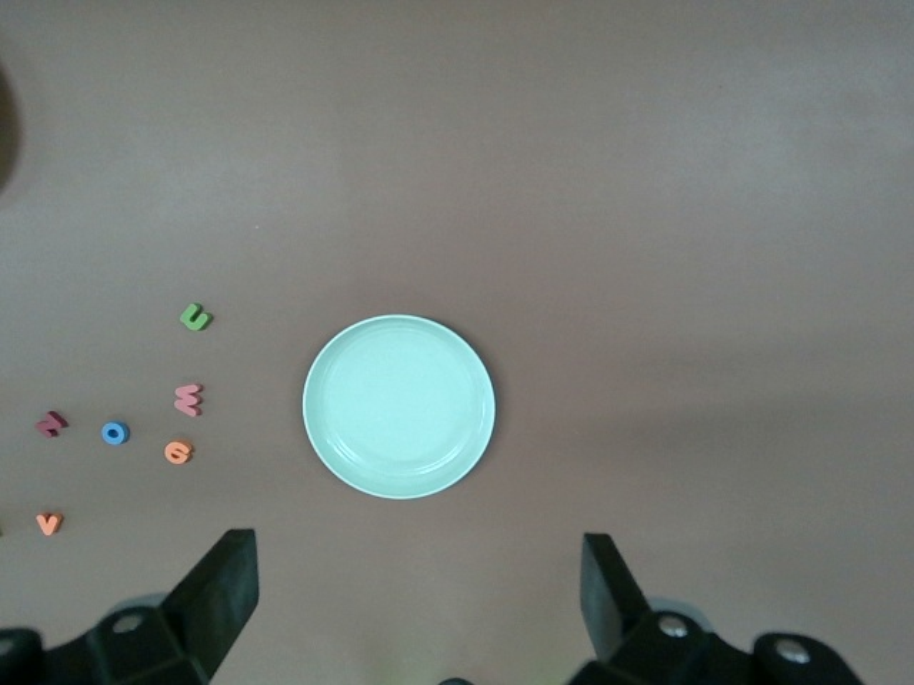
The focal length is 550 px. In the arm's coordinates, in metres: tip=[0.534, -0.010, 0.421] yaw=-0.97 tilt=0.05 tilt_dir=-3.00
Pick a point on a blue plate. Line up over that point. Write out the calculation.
Blue plate: at (397, 403)
Spot straight below the gripper: (454, 340)
Offset right in the image ≈ -0.062 m
Offset up in the image ≈ -0.069 m
Image right, in the arm's axes = (cos(yaw), sin(yaw)) = (cos(-0.97), sin(-0.97)) = (0.565, -0.825)
Image up, in the arm's axes = (-sin(yaw), cos(yaw)) = (0.825, 0.565)
Move = offset right * image right + offset up * image up = -0.062 * (0.565, -0.825) + (-0.069) * (0.825, 0.565) = (-0.092, 0.012) m
Target = tip + move = (0.534, -0.010) + (-0.092, 0.012) = (0.442, 0.002) m
Distance to move = sqrt((-0.092)^2 + 0.012^2) = 0.093 m
Already lined up (within 0.02 m)? 0.093 >= 0.02, so no
